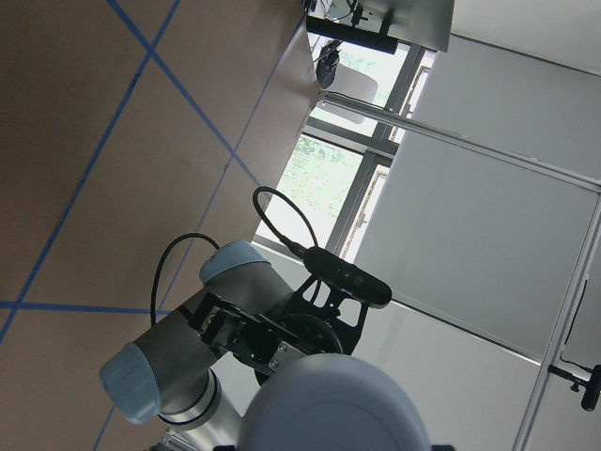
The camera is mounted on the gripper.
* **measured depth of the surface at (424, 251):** 2463 millimetres
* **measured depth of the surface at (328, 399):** 139 millimetres
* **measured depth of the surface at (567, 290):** 1183 millimetres
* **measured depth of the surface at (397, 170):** 2562 millimetres
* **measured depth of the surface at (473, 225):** 2450 millimetres
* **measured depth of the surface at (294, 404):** 140 millimetres
